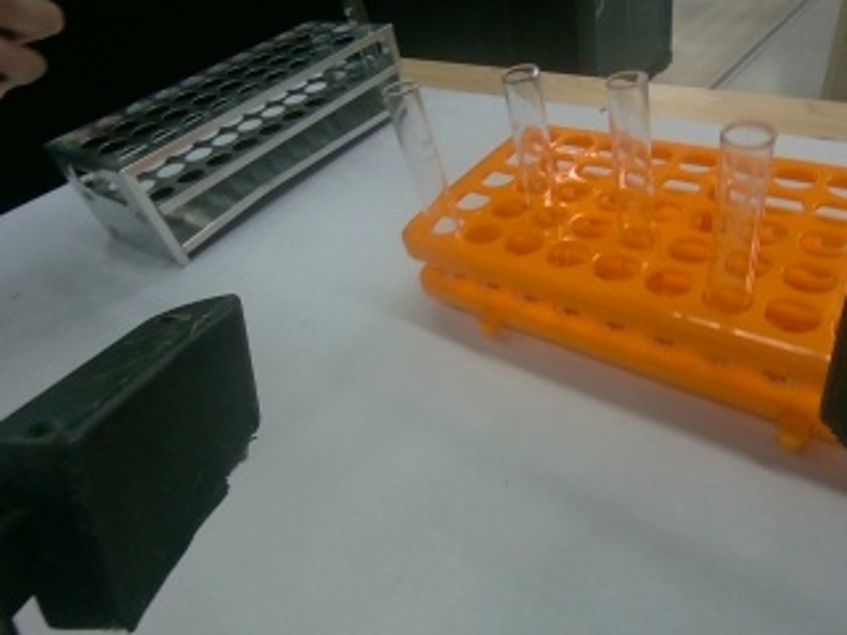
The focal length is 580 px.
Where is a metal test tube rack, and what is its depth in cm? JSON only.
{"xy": [173, 165], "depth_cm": 37.3}
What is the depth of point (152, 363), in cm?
6.6
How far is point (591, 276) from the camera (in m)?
0.232
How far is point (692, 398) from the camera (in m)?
0.241
